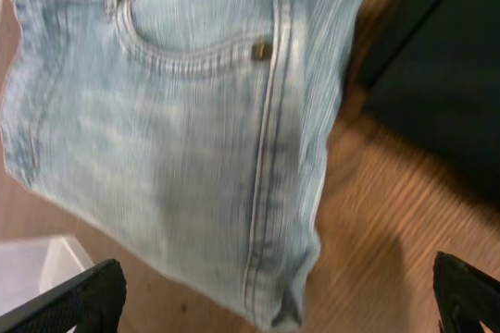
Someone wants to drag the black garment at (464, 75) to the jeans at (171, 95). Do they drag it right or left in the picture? left
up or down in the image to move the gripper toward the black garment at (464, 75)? up
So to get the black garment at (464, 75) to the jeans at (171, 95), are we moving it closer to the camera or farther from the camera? farther
